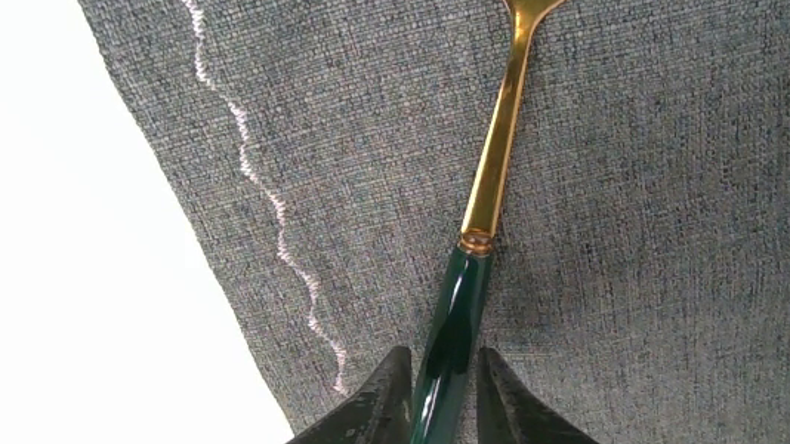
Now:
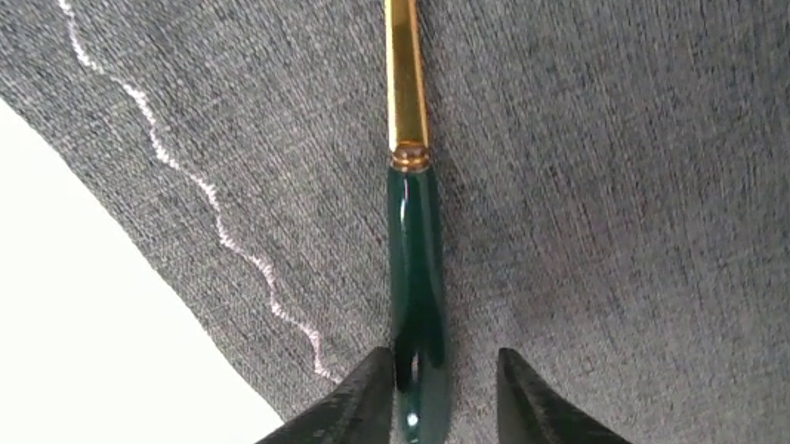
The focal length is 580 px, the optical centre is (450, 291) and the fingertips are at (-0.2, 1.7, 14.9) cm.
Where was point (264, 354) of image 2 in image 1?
[292, 363]
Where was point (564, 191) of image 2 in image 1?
[595, 268]
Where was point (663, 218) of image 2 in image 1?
[678, 308]
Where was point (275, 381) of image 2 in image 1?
[296, 391]
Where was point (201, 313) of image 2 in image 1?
[243, 315]
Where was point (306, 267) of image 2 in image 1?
[349, 289]
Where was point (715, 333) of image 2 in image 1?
[702, 416]
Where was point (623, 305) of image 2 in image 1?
[628, 381]
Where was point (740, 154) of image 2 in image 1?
[752, 262]
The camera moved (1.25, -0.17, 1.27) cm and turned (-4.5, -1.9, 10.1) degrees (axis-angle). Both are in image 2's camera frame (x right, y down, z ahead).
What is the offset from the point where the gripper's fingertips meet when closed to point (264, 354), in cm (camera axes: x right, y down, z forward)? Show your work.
Match in image 1: (292, 363)
Lens distortion: small
Without the rotation = (292, 363) rotated by (4.5, 1.9, -10.1) degrees = (324, 341)
Disparity in x = 324 - 264 = 60 px
Pixels from centre = 324 - 450 = -126 px
Depth = (focal length · move right - pixels from centre · move ahead) / disparity = (580 · 1.25 - (-126) · 1.27) / 60 = (725 - (-160.02)) / 60 = 885.02 / 60 = 14.8 cm
Right of the camera = (x - centre x) · depth / focal length = (264 - 450) · 14.8 / 580 = -4.7 cm
Down from the camera = (y - centre y) · depth / focal length = (354 - 291) · 14.8 / 580 = 1.6 cm
Offset = (right, down, depth) - fingertips = (-4.7, 1.6, 14.8) - (-0.2, 1.7, 14.9) = (-4.5, -0.1, -0.1) cm
Between the fingers? maybe
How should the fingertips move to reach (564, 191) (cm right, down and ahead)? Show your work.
Match in image 1: (595, 268)
Lens distortion: small
Without the rotation = (595, 268) rotated by (4.5, 1.9, -10.1) degrees = (606, 195)
Disparity in x = 606 - 564 = 42 px
Pixels from centre = 606 - 450 = 156 px
Depth = (focal length · move right - pixels from centre · move ahead) / disparity = (580 · 1.25 - 156 · 1.27) / 42 = (725 - 198.12) / 42 = 526.88 / 42 = 12.5 cm
Right of the camera = (x - centre x) · depth / focal length = (564 - 450) · 12.5 / 580 = 2.5 cm
Down from the camera = (y - centre y) · depth / focal length = (191 - 291) · 12.5 / 580 = -2.2 cm
Offset = (right, down, depth) - fingertips = (2.5, -2.2, 12.5) - (-0.2, 1.7, 14.9) = (2.7, -3.9, -2.4) cm
Between the fingers? no
